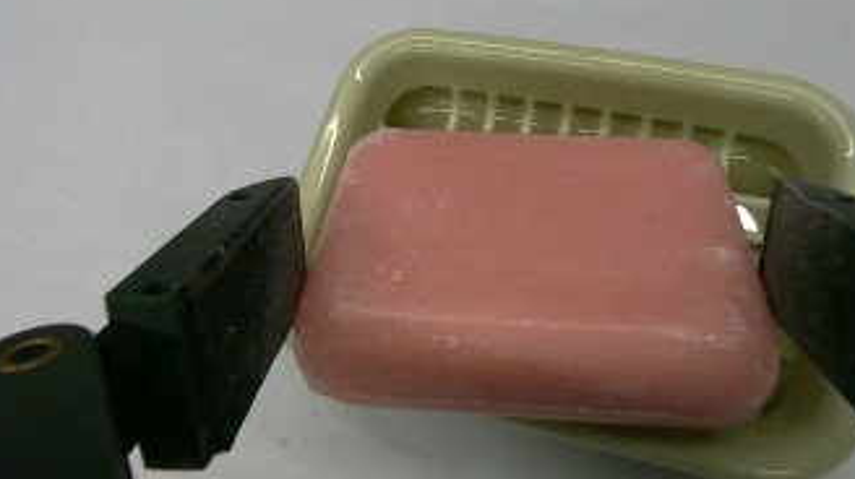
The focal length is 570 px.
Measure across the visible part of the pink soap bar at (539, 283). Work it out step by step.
Physical span ≈ 4.5 cm
Edges: (534, 415), (545, 137)
Span in the image = √((545 − 534)² + (415 − 137)²) = 278 px
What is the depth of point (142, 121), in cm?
18.5
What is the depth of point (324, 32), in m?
0.189
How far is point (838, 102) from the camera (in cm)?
12.1
